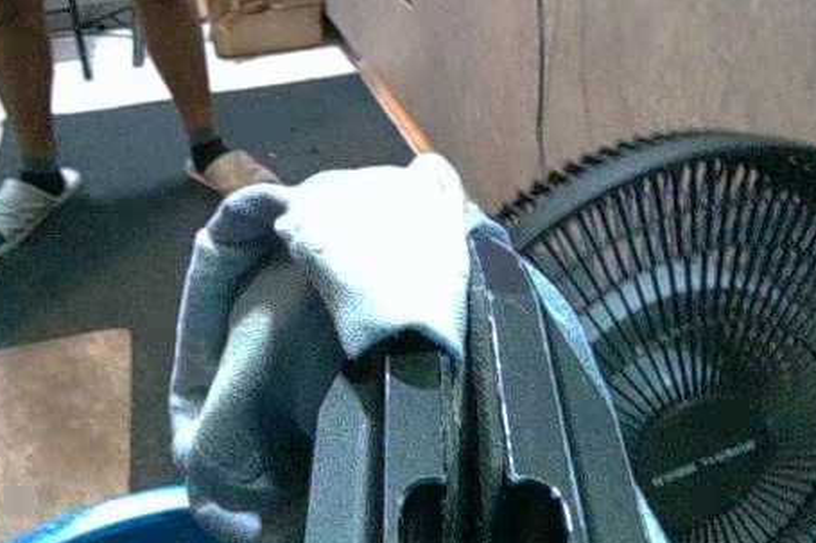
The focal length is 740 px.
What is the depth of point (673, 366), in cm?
38.6
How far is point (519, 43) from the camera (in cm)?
99.8
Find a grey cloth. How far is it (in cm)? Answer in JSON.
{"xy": [309, 273], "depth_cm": 8.7}
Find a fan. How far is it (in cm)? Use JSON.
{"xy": [736, 269], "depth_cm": 38.0}
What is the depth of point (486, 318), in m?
0.080
